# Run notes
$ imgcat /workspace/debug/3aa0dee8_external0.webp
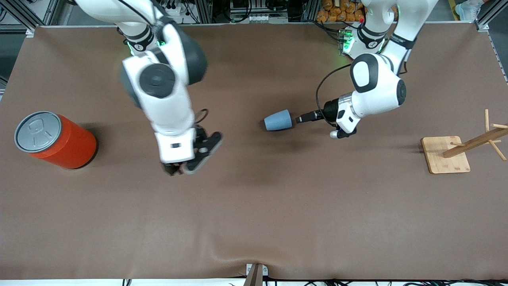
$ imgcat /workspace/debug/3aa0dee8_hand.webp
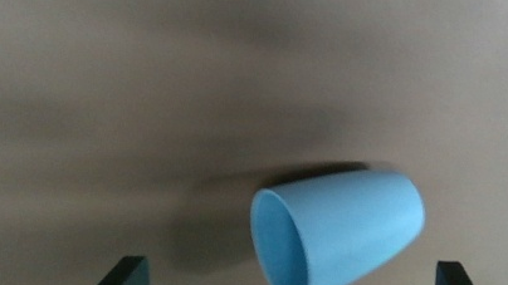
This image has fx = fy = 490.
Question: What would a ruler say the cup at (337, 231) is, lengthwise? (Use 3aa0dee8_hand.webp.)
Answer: 12.0 centimetres

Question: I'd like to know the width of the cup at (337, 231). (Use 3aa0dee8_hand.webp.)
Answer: 6.9 centimetres

